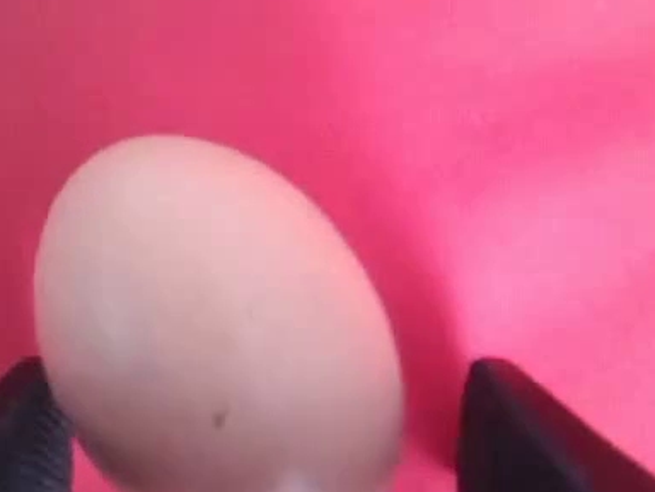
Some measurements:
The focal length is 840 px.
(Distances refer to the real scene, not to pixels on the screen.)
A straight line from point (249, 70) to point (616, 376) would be 7.3 cm long.
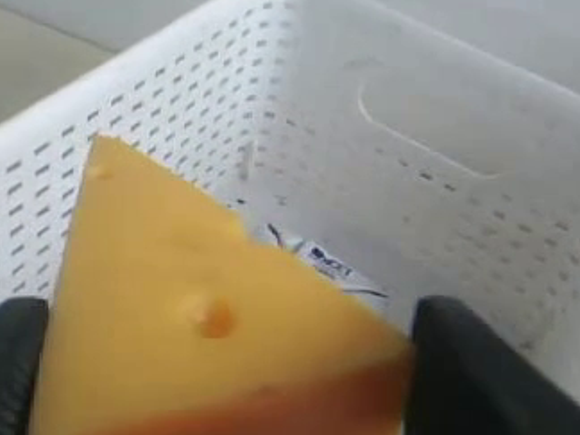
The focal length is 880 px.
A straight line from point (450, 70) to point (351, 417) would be 19.6 cm long.
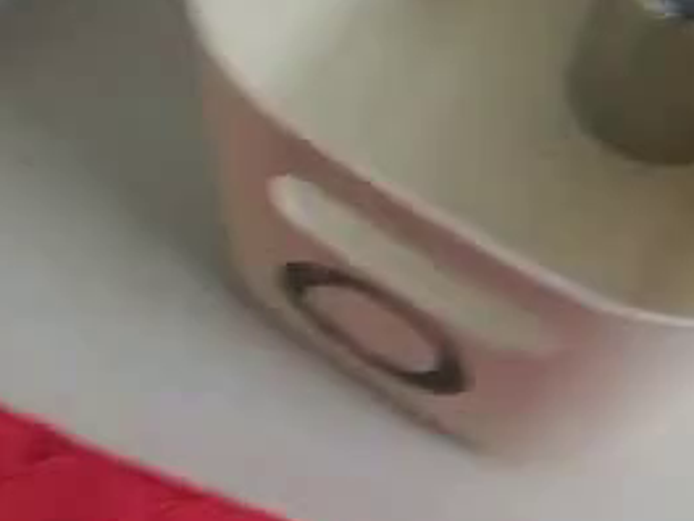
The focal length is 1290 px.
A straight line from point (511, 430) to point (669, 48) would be 13.6 cm long.
